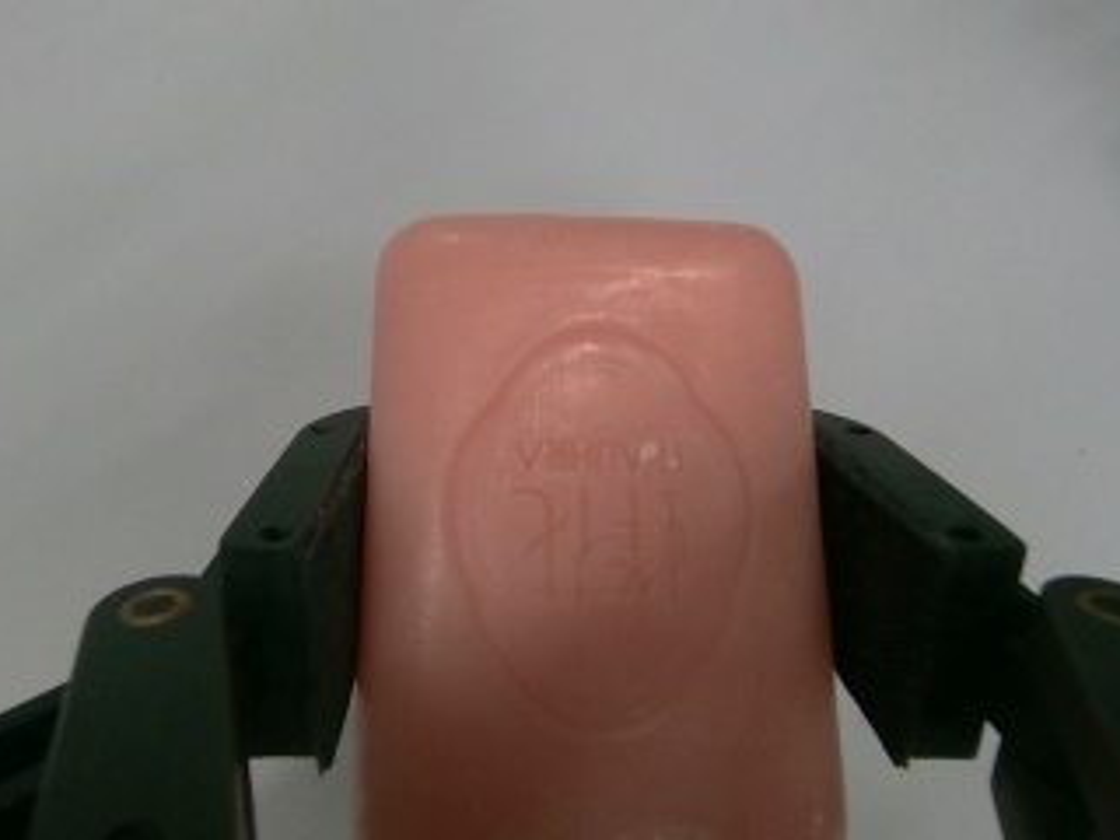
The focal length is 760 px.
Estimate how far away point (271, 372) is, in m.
0.141
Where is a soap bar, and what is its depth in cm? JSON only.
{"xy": [596, 680], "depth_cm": 7.6}
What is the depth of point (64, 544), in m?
0.130
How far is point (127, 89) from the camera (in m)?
0.156
